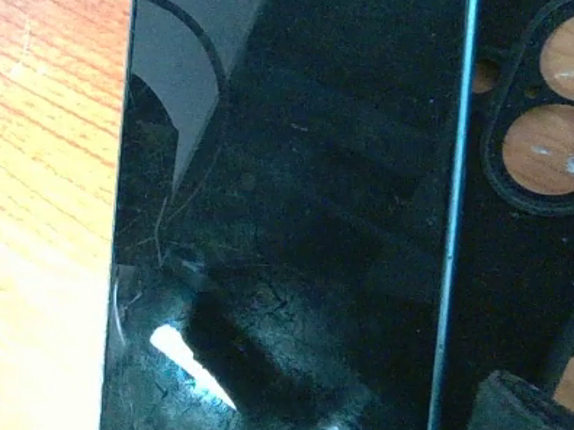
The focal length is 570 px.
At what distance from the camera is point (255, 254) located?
0.111m

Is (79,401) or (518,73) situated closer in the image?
(518,73)

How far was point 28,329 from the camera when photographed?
160mm

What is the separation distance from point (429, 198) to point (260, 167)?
32 millimetres

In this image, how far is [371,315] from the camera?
10.3 cm

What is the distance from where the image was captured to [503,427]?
3.59 inches

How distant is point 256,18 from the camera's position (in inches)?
4.26

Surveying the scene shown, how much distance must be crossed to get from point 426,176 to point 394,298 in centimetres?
2.2

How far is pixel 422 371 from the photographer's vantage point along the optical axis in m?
0.100

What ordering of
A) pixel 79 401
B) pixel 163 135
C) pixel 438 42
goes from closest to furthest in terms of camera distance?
pixel 438 42 → pixel 163 135 → pixel 79 401

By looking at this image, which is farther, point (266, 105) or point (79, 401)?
point (79, 401)

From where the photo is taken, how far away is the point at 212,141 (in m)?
0.114

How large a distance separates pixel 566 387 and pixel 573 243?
2.7cm

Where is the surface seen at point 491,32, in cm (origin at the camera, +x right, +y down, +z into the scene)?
(3.9, -3.5, 11.1)

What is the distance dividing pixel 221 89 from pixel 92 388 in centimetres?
9.2

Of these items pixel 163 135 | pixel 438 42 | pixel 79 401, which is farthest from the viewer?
pixel 79 401

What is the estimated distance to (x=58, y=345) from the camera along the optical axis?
0.156 meters

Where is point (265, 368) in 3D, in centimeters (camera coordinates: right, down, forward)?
(-0.4, 3.0, 11.2)

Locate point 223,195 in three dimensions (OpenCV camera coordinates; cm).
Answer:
(-1.3, -0.4, 11.3)

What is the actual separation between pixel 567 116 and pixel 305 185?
0.050 m

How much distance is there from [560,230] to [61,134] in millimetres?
124

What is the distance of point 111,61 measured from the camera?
0.147 metres
